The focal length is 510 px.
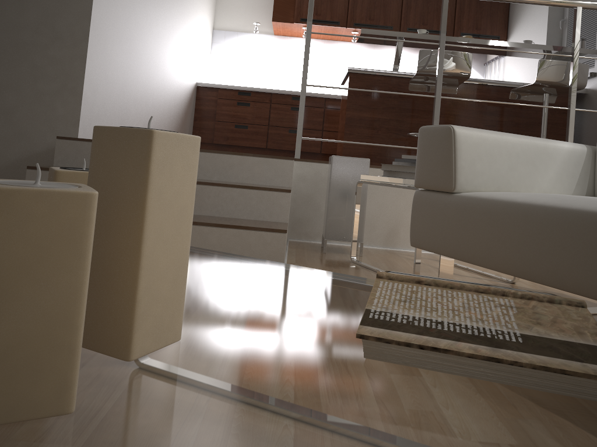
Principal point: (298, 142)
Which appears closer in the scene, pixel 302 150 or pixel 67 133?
pixel 67 133

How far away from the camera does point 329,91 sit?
6.46m

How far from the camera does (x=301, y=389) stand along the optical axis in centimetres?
38

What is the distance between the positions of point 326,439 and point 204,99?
18.6 ft

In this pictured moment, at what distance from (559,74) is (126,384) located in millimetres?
3757

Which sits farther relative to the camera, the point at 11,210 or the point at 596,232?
the point at 596,232

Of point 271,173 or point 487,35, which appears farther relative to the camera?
point 487,35

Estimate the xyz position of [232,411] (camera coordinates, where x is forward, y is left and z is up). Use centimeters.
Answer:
(33, 4, -18)

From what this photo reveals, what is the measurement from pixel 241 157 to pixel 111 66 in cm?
123

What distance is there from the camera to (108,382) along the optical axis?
36cm

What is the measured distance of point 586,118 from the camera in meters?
4.09

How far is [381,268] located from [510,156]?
0.87 metres

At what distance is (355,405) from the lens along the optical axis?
1.17 feet

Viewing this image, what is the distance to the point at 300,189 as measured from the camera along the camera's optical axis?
9.23 ft

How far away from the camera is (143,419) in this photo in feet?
1.03

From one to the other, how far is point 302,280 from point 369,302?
0.27 m

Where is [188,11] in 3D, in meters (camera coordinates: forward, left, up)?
(5.09, 1.10, 1.30)

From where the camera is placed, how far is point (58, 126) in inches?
111

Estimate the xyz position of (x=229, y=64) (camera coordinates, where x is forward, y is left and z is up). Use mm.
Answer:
(6470, 876, 978)

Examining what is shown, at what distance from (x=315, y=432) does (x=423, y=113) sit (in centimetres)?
396

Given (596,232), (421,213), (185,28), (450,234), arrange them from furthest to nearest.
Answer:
(185,28) > (421,213) > (450,234) > (596,232)

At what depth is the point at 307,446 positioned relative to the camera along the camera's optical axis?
0.98 ft

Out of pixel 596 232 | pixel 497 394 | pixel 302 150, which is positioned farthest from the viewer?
pixel 302 150
